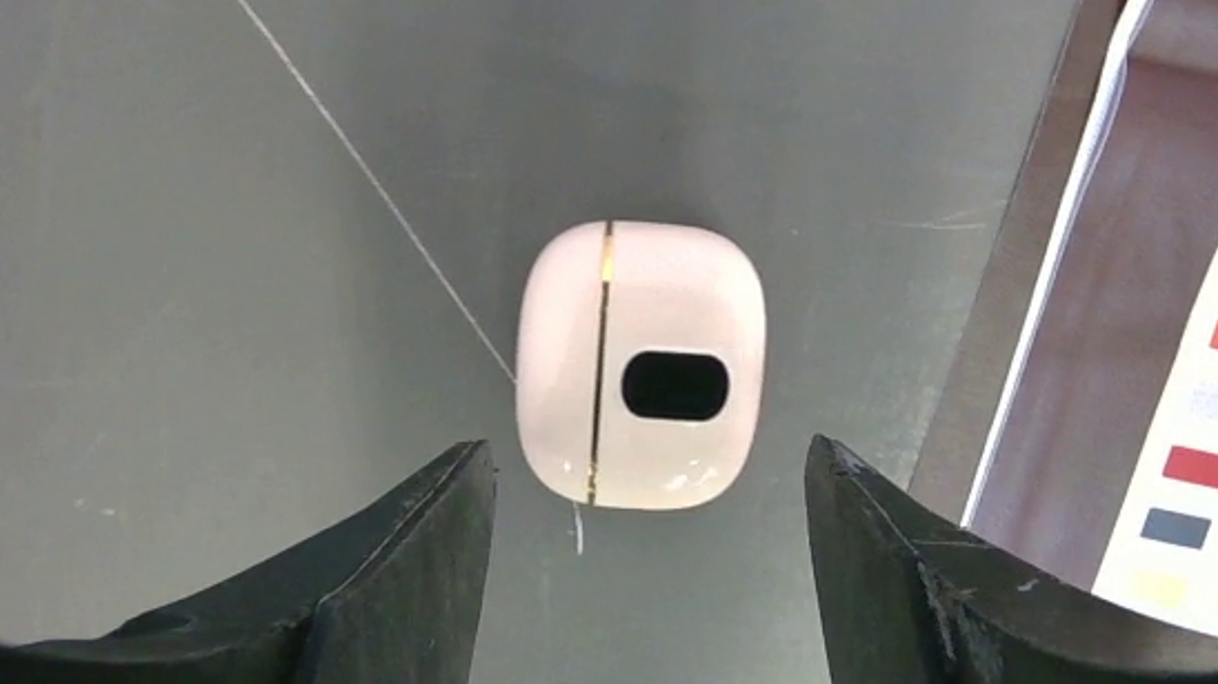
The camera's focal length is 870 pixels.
Measured across, the pale pinkish-beige charging case near (641,349) comes to 0.04 m.
The z-distance from the camera to the pale pinkish-beige charging case near (641,349) is 0.15 m.
